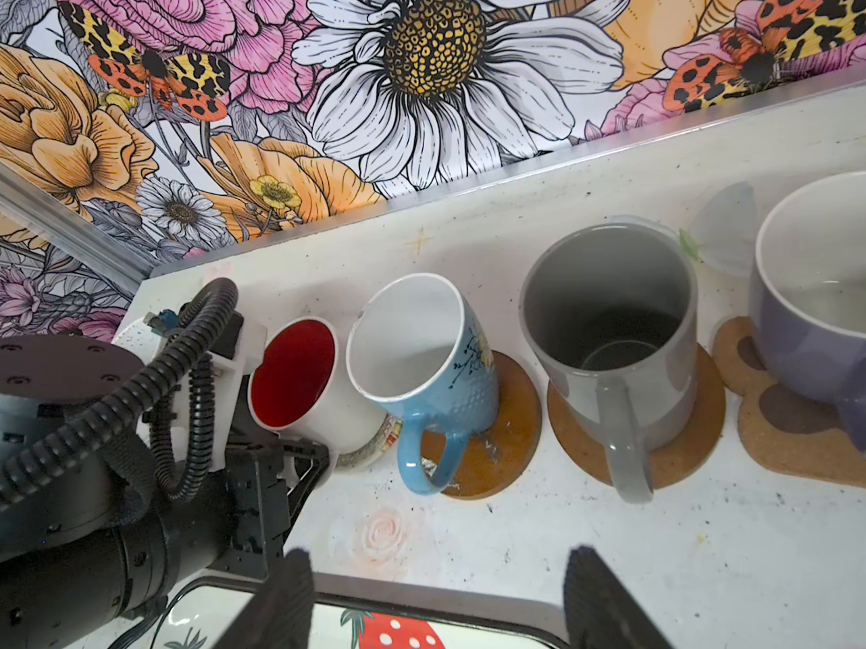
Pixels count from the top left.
Work out how far left or right the brown disc coaster at (512, 438) is from the claw. Answer: 5.6 cm to the right.
Sideways distance, fingertips to the paw-shaped coaster at (806, 453)? Answer: 20.6 cm to the right.
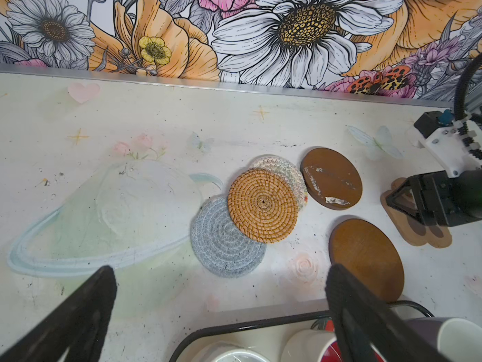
Work out how far left or right the brown disc is from the claw. Answer: 19.3 cm to the right.
Sideways distance, fingertips to the rattan coaster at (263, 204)? Answer: 6.5 cm to the right.
